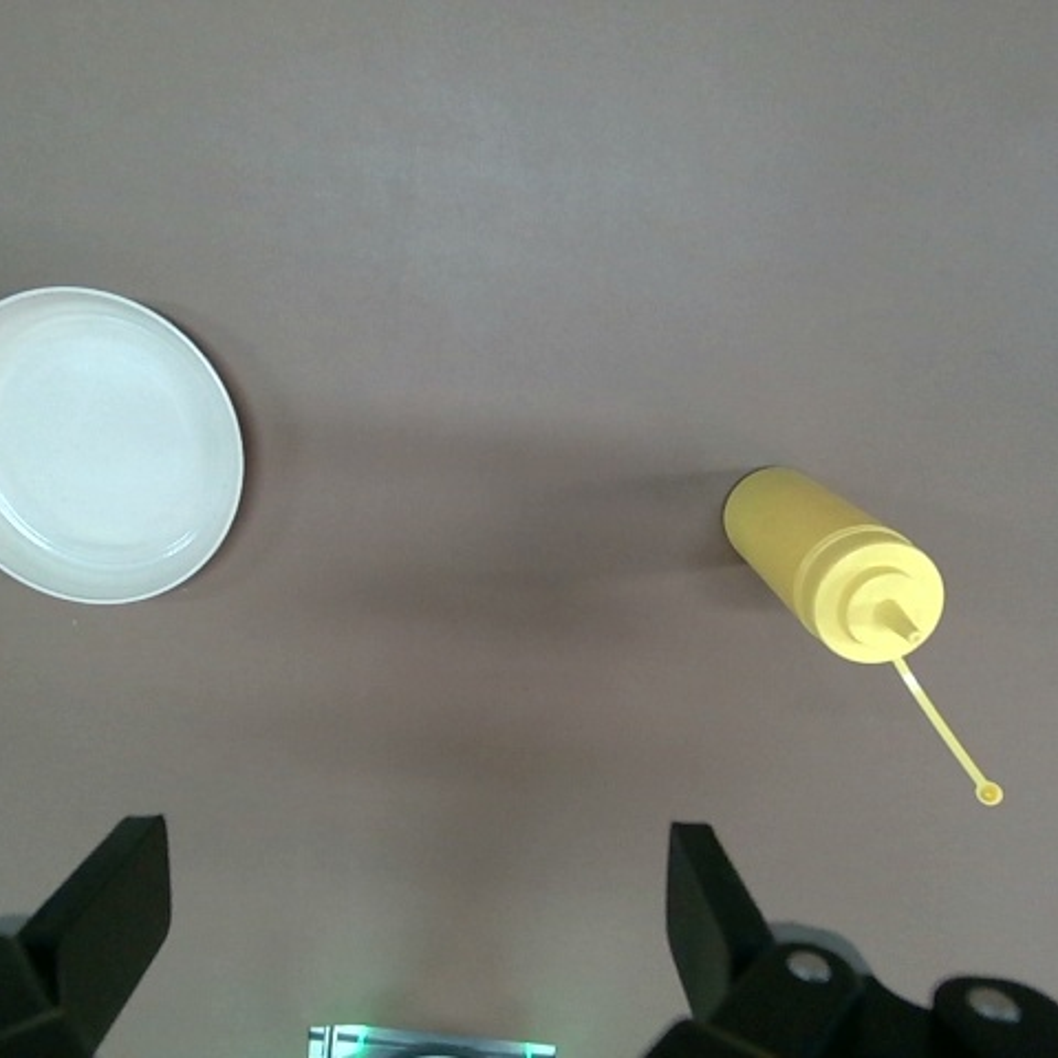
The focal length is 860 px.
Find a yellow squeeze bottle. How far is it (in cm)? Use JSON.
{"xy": [856, 583], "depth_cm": 38.9}
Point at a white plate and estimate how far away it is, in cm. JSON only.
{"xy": [87, 461], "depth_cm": 54.9}
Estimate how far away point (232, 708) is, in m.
0.599
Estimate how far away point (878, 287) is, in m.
0.514
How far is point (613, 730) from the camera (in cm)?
59.8
